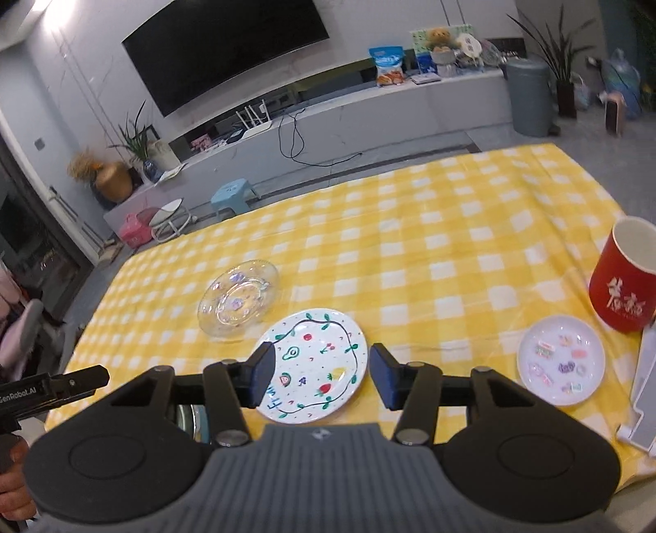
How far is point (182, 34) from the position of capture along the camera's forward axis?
125.8cm

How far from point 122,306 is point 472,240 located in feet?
2.394

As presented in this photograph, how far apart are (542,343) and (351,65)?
71.23 inches

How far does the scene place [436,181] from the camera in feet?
1.599

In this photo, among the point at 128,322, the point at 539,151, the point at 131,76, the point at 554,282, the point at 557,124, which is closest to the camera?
the point at 554,282

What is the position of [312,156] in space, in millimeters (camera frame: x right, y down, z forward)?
(-69, -697, 1681)

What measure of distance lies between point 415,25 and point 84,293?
300.4 centimetres

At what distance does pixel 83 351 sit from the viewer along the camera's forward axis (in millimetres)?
555

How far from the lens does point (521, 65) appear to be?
968mm

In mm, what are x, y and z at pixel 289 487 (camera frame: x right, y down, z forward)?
(-5, 33, 40)

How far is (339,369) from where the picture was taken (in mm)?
313

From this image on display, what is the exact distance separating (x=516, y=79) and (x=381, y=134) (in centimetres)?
82.0

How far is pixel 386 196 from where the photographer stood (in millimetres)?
509

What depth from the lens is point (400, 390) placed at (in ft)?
0.326

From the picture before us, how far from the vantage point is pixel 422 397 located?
0.260 ft

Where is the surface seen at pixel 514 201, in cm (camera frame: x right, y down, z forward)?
(27.0, -10.7, 36.6)

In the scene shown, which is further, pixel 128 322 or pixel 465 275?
pixel 128 322

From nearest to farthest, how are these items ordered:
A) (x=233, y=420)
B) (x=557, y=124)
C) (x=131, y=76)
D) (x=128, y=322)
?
(x=233, y=420)
(x=128, y=322)
(x=557, y=124)
(x=131, y=76)

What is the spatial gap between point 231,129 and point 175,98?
1.494 ft

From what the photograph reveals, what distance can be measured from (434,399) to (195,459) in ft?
0.208

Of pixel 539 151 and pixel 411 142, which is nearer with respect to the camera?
pixel 539 151

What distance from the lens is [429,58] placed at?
52.87 inches

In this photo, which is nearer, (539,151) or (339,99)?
(539,151)
